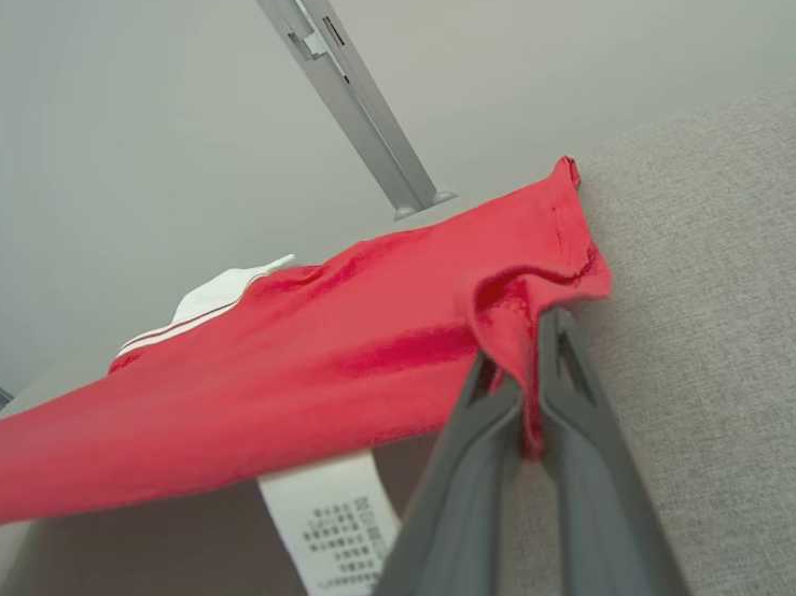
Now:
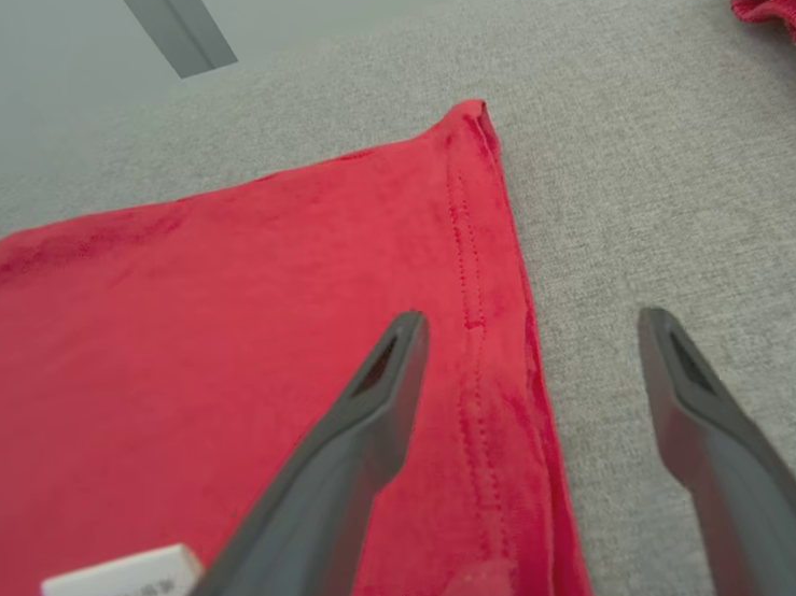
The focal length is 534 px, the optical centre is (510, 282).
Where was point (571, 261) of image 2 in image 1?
[748, 308]
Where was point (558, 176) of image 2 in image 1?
[730, 254]
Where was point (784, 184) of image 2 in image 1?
out of view
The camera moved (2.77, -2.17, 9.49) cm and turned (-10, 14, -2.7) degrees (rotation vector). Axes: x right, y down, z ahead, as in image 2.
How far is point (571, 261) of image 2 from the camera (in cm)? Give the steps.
Match in image 1: (748, 308)
Lens distortion: small
With the camera's turn undone = (748, 308) rotated by (10, -14, 2.7) degrees = (606, 223)
Parallax in y = 223 - 261 = -38 px
Pixels from centre = 223 - 282 = -59 px
Depth = (focal length * move down - pixels from centre * move ahead) / parallax = (534 * (-2.17) - (-59) * 9.49) / (-38) = (-1158.78 - (-559.91)) / (-38) = -598.87 / (-38) = 15.8 cm
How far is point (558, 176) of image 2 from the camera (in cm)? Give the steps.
Match in image 1: (730, 254)
Lens distortion: small
With the camera's turn undone = (730, 254) rotated by (10, -14, 2.7) degrees = (595, 170)
Parallax in x = 595 - 558 = 37 px
Pixels from centre = 595 - 510 = 85 px
Depth = (focal length * move right - pixels from centre * move ahead) / parallax = (534 * 2.77 - 85 * 9.49) / 37 = (1479.18 - 806.65) / 37 = 672.53 / 37 = 18.2 cm
